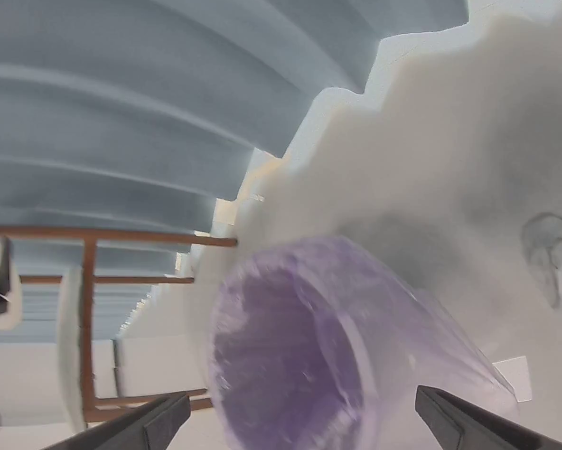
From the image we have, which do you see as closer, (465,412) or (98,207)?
(465,412)

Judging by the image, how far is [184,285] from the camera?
39.09 inches

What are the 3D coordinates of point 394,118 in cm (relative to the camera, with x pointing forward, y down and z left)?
(40.7, -19.6, -19.5)

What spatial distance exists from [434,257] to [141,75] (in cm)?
52.6

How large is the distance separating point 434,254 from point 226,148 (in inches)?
20.68

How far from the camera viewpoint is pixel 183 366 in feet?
3.08

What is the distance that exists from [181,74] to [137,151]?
21.0 centimetres

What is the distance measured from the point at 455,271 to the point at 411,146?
0.701 feet

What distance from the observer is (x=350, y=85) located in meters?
0.42

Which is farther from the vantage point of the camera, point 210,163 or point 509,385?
point 210,163

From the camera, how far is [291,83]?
486 mm

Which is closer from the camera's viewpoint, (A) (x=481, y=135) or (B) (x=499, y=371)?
(B) (x=499, y=371)

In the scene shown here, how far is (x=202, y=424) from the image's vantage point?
776 millimetres

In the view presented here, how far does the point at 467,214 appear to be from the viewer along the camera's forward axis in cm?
28.9

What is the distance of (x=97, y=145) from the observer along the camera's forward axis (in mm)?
454

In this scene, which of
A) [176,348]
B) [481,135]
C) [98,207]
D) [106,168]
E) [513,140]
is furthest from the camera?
[176,348]

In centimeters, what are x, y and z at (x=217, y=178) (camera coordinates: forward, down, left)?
(64.0, -12.1, 16.4)

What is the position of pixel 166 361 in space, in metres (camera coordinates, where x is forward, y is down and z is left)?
(1.137, 0.702, 0.640)

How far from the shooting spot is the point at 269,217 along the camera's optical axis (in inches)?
24.72

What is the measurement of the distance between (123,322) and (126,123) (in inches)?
83.41

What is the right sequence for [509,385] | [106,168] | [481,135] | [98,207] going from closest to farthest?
[509,385], [481,135], [106,168], [98,207]

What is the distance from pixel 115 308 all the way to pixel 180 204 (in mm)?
1345

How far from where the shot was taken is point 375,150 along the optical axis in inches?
16.78
